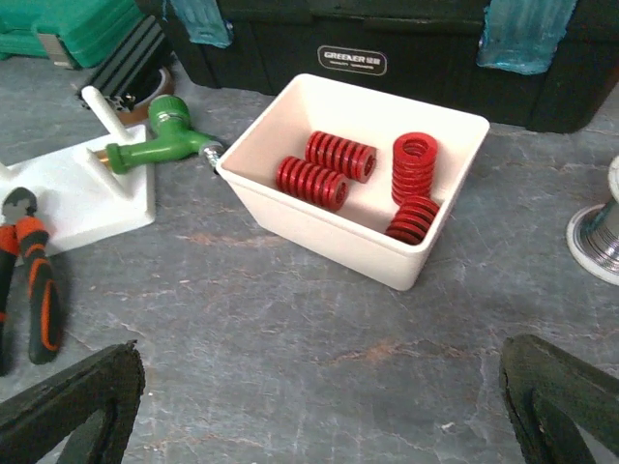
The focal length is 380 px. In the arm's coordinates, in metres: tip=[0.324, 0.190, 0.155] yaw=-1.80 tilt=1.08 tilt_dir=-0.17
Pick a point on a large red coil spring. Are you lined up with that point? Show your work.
Large red coil spring: pixel (310, 183)
Where the gripper would land if lowered straight down: (344, 432)
Error right in the image ≈ -0.014 m
Error up in the image ≈ 0.160 m
Image right, in the arm's axes = (cos(yaw), sin(yaw)) = (cos(-1.80), sin(-1.80)) = (-0.227, -0.974)
Image up, in the arm's axes = (-sin(yaw), cos(yaw)) = (0.974, -0.227)
Move = error right · image right + error up · image up = -0.014 · (-0.227, -0.974) + 0.160 · (0.974, -0.227) = (0.159, -0.023) m
Goal = tip + move = (0.324, 0.190) + (0.159, -0.023) = (0.483, 0.167) m
Length of the move = √(0.159² + (-0.023)²) = 0.161 m
Lined up (within 0.02 m)? 0.161 ≥ 0.02, so no
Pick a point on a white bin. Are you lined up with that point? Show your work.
White bin: pixel (362, 115)
Where the gripper would land if lowered straight down: (344, 432)
Error right in the image ≈ 0.028 m
Error up in the image ≈ 0.203 m
Image right, in the arm's axes = (cos(yaw), sin(yaw)) = (cos(-1.80), sin(-1.80)) = (-0.227, -0.974)
Image up, in the arm's axes = (-sin(yaw), cos(yaw)) = (0.974, -0.227)
Move = error right · image right + error up · image up = 0.028 · (-0.227, -0.974) + 0.203 · (0.974, -0.227) = (0.191, -0.073) m
Goal = tip + move = (0.324, 0.190) + (0.191, -0.073) = (0.515, 0.117) m
Length of the move = √(0.191² + (-0.073)²) = 0.204 m
Lined up (within 0.02 m)? 0.204 ≥ 0.02, so no
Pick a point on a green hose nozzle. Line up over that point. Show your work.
Green hose nozzle: pixel (175, 142)
Where the gripper would land if lowered straight down: (344, 432)
Error right in the image ≈ -0.138 m
Error up in the image ≈ 0.232 m
Image right, in the arm's axes = (cos(yaw), sin(yaw)) = (cos(-1.80), sin(-1.80)) = (-0.227, -0.974)
Image up, in the arm's axes = (-sin(yaw), cos(yaw)) = (0.974, -0.227)
Move = error right · image right + error up · image up = -0.138 · (-0.227, -0.974) + 0.232 · (0.974, -0.227) = (0.257, 0.082) m
Goal = tip + move = (0.324, 0.190) + (0.257, 0.082) = (0.581, 0.272) m
Length of the move = √(0.257² + 0.082²) = 0.270 m
Lined up to begin with (within 0.02 m)? 0.270 ≥ 0.02, so no
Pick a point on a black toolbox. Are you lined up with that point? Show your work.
Black toolbox: pixel (427, 39)
Where the gripper would land if lowered straight down: (344, 432)
Error right in the image ≈ 0.078 m
Error up in the image ≈ 0.243 m
Image right, in the arm's axes = (cos(yaw), sin(yaw)) = (cos(-1.80), sin(-1.80)) = (-0.227, -0.974)
Image up, in the arm's axes = (-sin(yaw), cos(yaw)) = (0.974, -0.227)
Move = error right · image right + error up · image up = 0.078 · (-0.227, -0.974) + 0.243 · (0.974, -0.227) = (0.219, -0.131) m
Goal = tip + move = (0.324, 0.190) + (0.219, -0.131) = (0.543, 0.059) m
Length of the move = √(0.219² + (-0.131)²) = 0.255 m
Lined up (within 0.02 m)? 0.255 ≥ 0.02, so no
